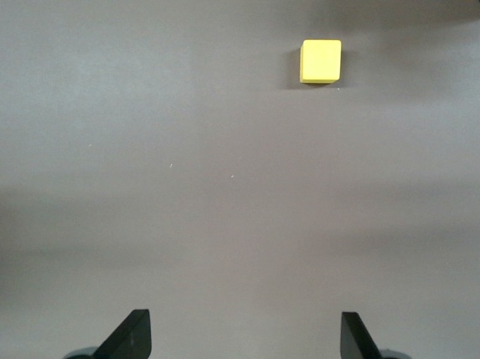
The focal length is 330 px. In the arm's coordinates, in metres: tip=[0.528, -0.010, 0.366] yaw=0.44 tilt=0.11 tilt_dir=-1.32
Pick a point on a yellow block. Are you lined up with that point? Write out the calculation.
Yellow block: pixel (321, 53)
Where the gripper would land: (265, 189)
Gap right in the image ≈ 0.077 m
Gap up in the image ≈ 0.190 m
Image right, in the arm's axes = (cos(yaw), sin(yaw)) = (cos(0.44), sin(0.44)) = (0.905, 0.426)
Image up, in the arm's axes = (-sin(yaw), cos(yaw)) = (-0.426, 0.905)
Move = gap right × image right + gap up × image up = 0.077 × (0.905, 0.426) + 0.190 × (-0.426, 0.905) = (-0.011, 0.205) m
New position = tip + move = (0.528, -0.010) + (-0.011, 0.205) = (0.517, 0.195) m
Distance to move = √((-0.011)² + 0.205²) = 0.205 m
Lined up (within 0.02 m)? 0.205 ≥ 0.02, so no
